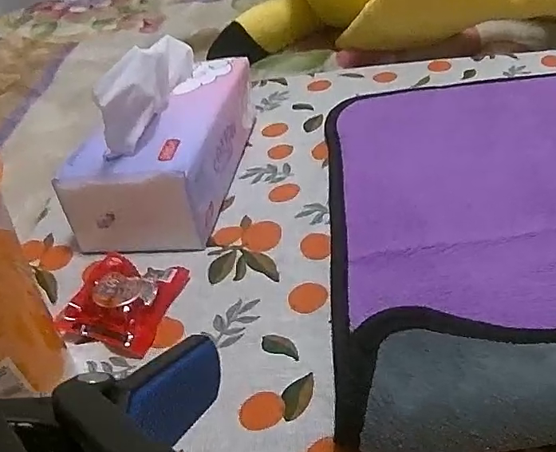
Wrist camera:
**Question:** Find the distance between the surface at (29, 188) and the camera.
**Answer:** Its depth is about 0.474m.

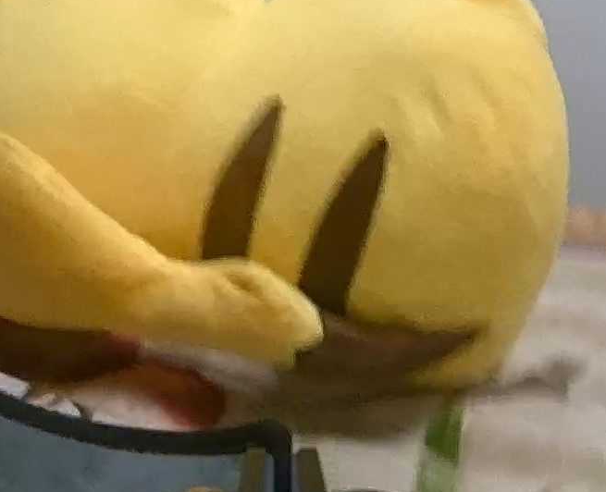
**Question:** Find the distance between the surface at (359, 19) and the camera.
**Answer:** Its depth is about 0.354m.

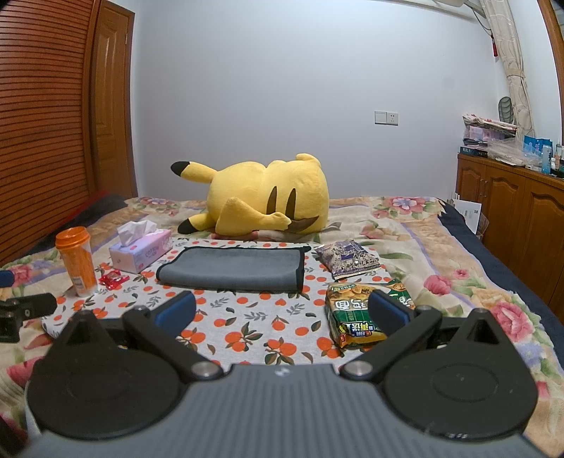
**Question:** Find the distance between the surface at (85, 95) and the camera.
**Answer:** Its depth is about 0.776m.

